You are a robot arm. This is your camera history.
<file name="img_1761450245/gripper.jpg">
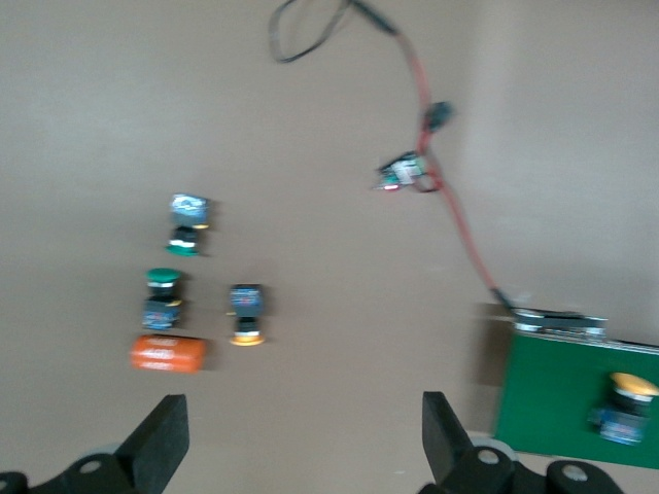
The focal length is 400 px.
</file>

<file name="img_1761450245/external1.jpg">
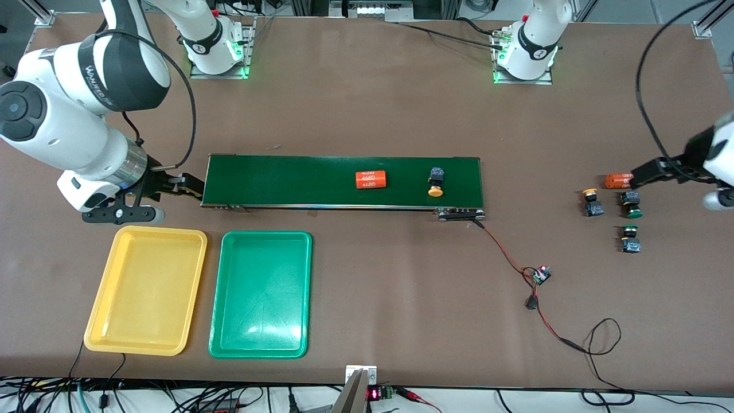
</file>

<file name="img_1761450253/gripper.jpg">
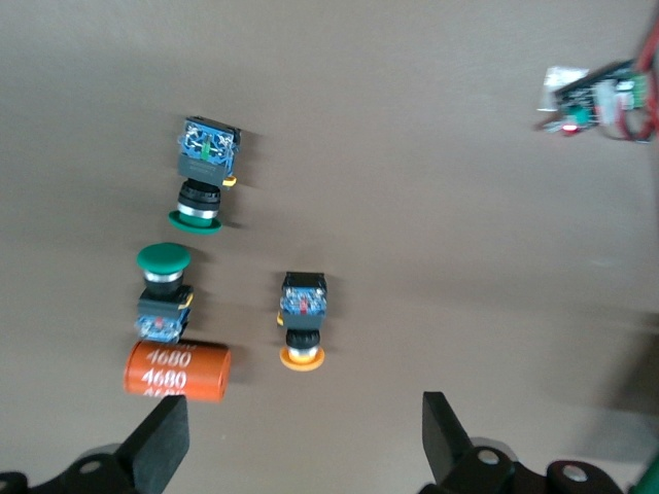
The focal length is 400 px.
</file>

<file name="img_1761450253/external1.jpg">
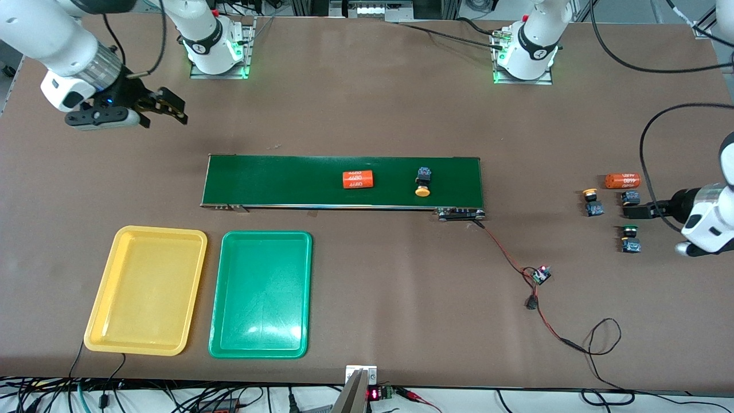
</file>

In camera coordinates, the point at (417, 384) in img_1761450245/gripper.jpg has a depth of 56.2 cm.
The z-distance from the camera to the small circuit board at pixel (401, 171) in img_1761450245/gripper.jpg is 50.7 cm.
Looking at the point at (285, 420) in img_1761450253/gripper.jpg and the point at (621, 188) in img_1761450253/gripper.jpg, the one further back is the point at (285, 420) in img_1761450253/gripper.jpg.
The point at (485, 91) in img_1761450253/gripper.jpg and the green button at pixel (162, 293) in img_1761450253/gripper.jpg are 28.8 cm apart.
